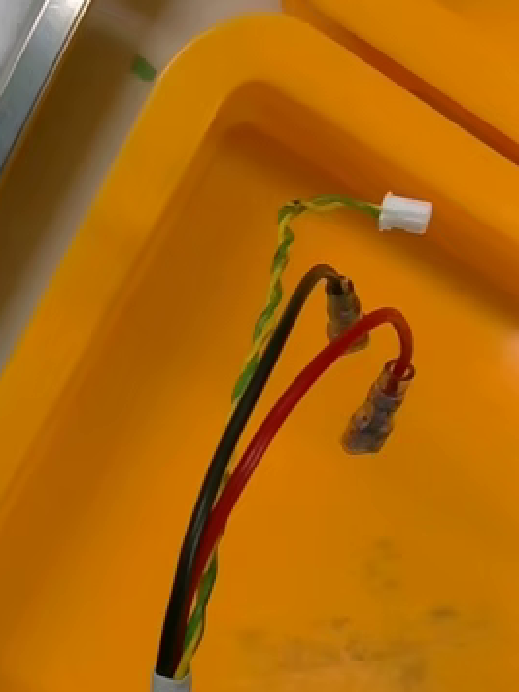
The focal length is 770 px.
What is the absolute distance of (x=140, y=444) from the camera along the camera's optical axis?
0.883 ft

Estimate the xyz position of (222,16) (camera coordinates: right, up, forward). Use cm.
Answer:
(-1.2, 10.1, 24.6)

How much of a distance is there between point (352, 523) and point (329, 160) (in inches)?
5.10

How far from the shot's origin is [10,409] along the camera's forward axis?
7.75 inches

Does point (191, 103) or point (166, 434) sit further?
point (166, 434)

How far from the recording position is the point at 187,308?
261 mm

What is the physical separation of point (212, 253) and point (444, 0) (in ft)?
0.337

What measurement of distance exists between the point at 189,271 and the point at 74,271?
2.81 inches

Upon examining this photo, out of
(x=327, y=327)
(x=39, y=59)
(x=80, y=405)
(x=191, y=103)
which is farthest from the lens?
(x=80, y=405)

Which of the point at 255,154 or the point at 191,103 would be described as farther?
the point at 255,154

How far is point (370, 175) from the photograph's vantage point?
0.217m

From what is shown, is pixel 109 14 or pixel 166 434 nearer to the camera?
pixel 109 14

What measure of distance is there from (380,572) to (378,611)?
0.054 feet

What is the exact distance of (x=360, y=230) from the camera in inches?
10.27

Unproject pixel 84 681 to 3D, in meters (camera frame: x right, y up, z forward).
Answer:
(-0.069, -0.133, 0.288)

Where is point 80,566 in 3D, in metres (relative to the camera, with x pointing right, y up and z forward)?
(-0.067, -0.083, 0.277)

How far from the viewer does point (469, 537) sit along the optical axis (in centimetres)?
28.7

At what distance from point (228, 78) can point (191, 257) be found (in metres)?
0.081

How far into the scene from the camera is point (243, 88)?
0.188m

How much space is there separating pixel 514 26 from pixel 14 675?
0.287 m

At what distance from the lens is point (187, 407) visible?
26.8cm

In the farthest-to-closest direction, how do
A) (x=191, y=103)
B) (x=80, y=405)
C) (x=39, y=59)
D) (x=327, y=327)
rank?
(x=80, y=405)
(x=327, y=327)
(x=39, y=59)
(x=191, y=103)

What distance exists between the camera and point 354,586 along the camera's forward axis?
0.942ft
